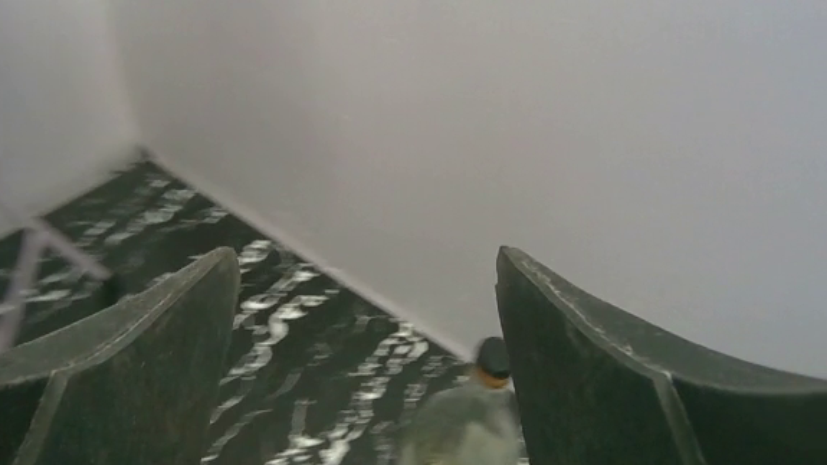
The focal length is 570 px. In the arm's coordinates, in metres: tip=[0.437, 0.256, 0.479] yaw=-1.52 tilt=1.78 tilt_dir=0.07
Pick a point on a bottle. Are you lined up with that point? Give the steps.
Bottle: at (459, 448)
Going straight down, the gripper lands: below the image
Gap right in the image ≈ 0.091 m
Gap up in the image ≈ 0.110 m
Image right, in the arm's axes = (cos(yaw), sin(yaw)) = (cos(-1.52), sin(-1.52)) = (0.051, -0.999)
Image up, in the arm's axes = (-sin(yaw), cos(yaw)) = (0.999, 0.051)
Move = gap right · image right + gap up · image up = 0.091 · (0.051, -0.999) + 0.110 · (0.999, 0.051) = (0.115, -0.085) m
New position = tip + move = (0.437, 0.256) + (0.115, -0.085) = (0.552, 0.171) m
Distance to move = √(0.115² + (-0.085)²) = 0.143 m
Lined up (within 0.02 m)? 0.143 ≥ 0.02, so no
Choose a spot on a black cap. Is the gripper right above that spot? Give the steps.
Black cap: at (491, 354)
Going straight down, the gripper lands: below the image
Gap right in the image ≈ 0.096 m
Gap up in the image ≈ 0.123 m
Image right, in the arm's axes = (cos(yaw), sin(yaw)) = (cos(-1.52), sin(-1.52)) = (0.051, -0.999)
Image up, in the arm's axes = (-sin(yaw), cos(yaw)) = (0.999, 0.051)
Move = gap right · image right + gap up · image up = 0.096 · (0.051, -0.999) + 0.123 · (0.999, 0.051) = (0.128, -0.090) m
New position = tip + move = (0.437, 0.256) + (0.128, -0.090) = (0.565, 0.166) m
Distance to move = √(0.128² + (-0.090)²) = 0.156 m
Lined up (within 0.02 m)? 0.156 ≥ 0.02, so no
